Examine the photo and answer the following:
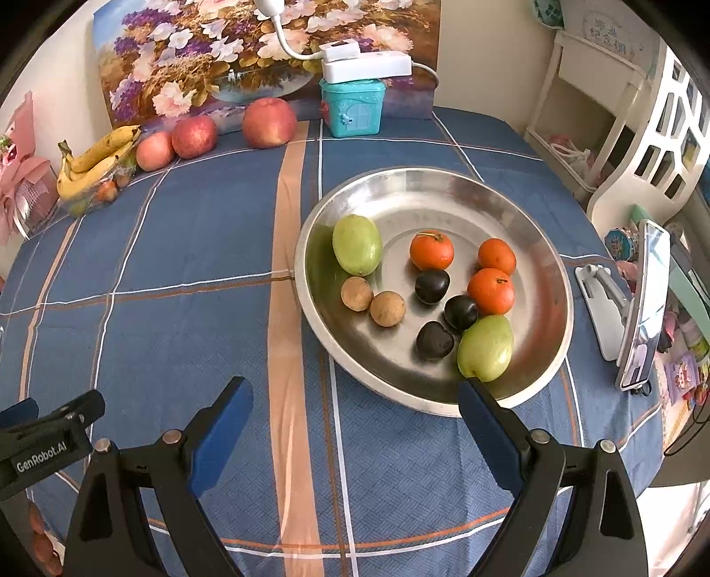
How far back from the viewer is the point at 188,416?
0.537 ft

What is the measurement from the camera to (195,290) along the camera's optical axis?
0.700ft

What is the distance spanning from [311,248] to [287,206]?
3.32 inches

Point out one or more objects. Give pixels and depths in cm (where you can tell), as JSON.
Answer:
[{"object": "steel plate", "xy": [520, 217], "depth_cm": 22.4}, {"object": "teal box", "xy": [353, 107], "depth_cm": 29.1}, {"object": "flower painting", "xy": [249, 49]}, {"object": "stand", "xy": [644, 306]}]

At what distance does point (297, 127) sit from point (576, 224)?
0.437 metres

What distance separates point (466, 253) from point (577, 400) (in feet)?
0.574

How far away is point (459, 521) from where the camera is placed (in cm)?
13.0

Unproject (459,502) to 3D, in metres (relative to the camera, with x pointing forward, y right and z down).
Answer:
(0.138, 0.071, 0.133)

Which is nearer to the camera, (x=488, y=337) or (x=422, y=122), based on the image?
(x=488, y=337)

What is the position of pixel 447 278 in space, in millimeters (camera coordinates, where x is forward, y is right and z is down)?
(196, 70, -20)

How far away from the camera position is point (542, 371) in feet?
0.500

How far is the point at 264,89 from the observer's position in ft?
1.022

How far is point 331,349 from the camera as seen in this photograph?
0.159m

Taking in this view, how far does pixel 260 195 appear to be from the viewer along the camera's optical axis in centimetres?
26.2

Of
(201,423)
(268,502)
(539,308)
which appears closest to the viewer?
(201,423)

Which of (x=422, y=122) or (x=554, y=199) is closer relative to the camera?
(x=554, y=199)

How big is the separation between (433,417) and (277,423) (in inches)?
4.16

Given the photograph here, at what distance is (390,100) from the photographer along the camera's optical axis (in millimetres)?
347
